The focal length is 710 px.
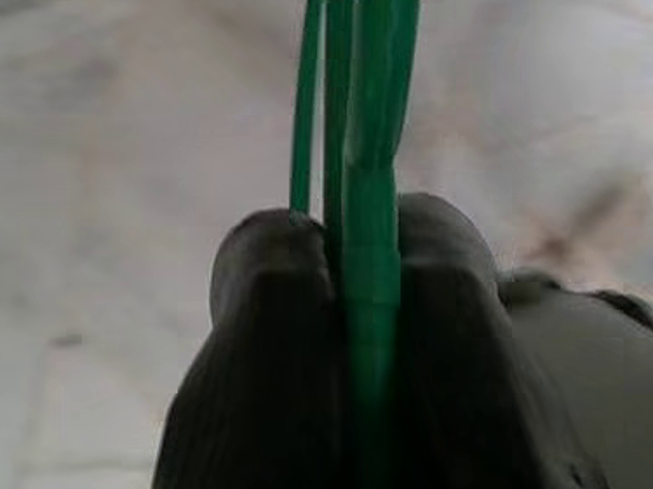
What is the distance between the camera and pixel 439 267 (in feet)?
0.236

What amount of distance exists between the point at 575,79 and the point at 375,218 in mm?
585

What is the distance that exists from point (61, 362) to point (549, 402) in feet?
2.236

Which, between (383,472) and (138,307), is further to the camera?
(138,307)

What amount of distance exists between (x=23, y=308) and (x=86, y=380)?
0.099 meters

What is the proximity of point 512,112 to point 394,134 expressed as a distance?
1.859ft

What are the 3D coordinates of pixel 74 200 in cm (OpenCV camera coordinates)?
(-24.0, -4.2, 65.6)

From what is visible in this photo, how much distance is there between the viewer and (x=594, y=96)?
0.602 m

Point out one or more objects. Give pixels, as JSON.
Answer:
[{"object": "thin green wire hanger", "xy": [366, 44]}]

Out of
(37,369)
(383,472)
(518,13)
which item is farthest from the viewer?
(37,369)

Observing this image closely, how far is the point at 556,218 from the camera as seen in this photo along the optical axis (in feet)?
2.021

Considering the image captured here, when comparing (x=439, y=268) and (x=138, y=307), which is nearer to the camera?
(x=439, y=268)

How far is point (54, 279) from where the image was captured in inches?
26.42

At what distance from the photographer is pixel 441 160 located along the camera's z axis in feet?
2.010

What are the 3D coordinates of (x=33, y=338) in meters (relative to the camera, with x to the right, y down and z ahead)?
(-0.289, 0.092, 0.688)

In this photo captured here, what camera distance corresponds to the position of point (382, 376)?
6.6 cm

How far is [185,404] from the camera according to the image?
6.3 cm

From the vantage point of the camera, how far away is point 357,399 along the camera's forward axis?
2.58 inches
